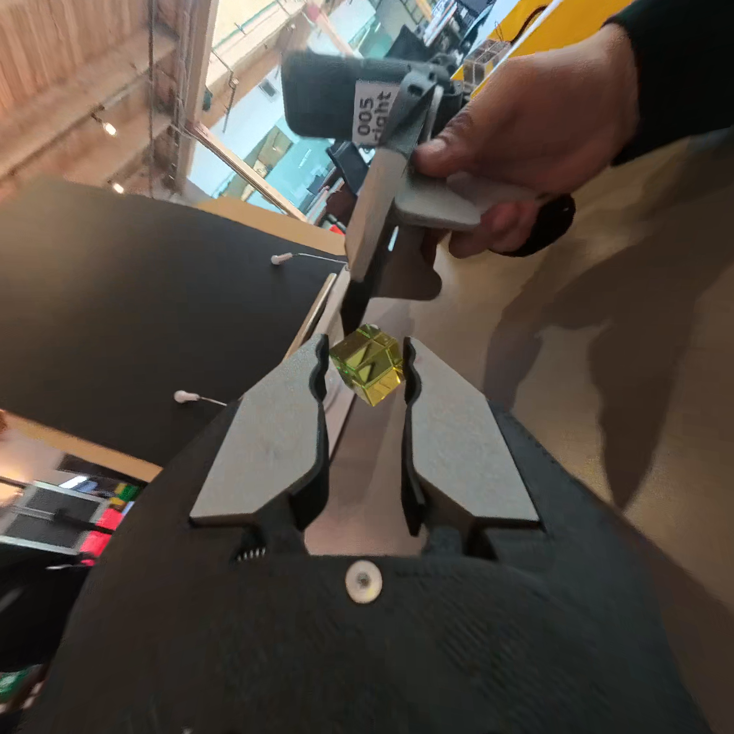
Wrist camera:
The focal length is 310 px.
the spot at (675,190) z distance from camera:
19.6 cm
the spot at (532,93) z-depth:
15.7 cm
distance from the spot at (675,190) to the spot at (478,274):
14.7 cm
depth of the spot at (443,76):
19.8 cm
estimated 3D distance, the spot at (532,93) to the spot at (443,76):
7.2 cm
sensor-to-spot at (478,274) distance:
31.6 cm
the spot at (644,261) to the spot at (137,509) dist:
26.5 cm
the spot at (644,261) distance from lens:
18.6 cm
